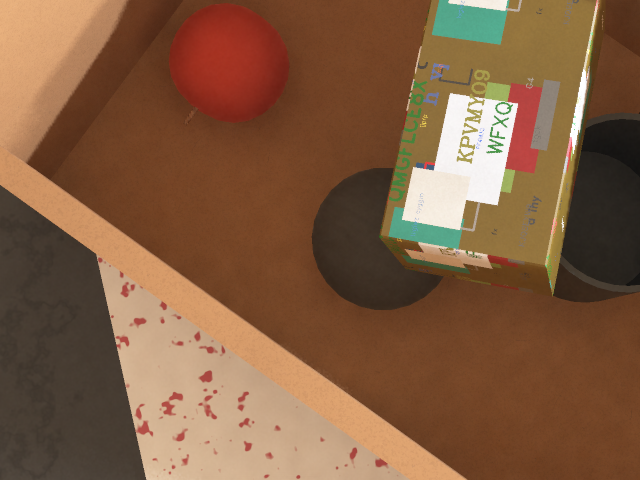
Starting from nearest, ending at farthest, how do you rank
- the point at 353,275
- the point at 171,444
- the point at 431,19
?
the point at 431,19 → the point at 353,275 → the point at 171,444

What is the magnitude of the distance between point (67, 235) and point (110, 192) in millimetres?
33

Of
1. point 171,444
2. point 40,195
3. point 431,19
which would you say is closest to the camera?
point 40,195

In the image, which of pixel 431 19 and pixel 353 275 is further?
pixel 353 275

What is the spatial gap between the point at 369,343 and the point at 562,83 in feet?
0.695

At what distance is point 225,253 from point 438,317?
117 mm

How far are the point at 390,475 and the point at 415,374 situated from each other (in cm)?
5.4

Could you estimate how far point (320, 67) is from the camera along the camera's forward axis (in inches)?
27.34

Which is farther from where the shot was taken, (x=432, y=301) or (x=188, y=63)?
(x=432, y=301)

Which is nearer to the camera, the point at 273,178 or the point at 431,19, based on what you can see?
the point at 431,19

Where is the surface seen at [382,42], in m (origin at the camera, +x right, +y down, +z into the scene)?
(0.034, -0.106, 0.696)

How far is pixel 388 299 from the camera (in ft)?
2.066

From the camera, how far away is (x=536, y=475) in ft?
2.211

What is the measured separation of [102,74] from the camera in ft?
2.136

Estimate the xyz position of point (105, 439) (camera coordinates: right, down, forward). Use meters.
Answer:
(-0.113, 0.105, 0.681)

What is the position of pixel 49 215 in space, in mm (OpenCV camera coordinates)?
(-98, -9, 468)

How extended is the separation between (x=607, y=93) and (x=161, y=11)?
241mm

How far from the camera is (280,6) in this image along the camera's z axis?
698 millimetres

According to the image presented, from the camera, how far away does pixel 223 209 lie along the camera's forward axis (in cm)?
68.7

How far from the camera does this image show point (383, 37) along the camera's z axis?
69.6 cm

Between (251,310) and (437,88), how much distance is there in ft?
0.658

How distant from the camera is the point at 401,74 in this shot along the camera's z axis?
694 mm

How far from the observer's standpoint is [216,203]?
0.687 metres
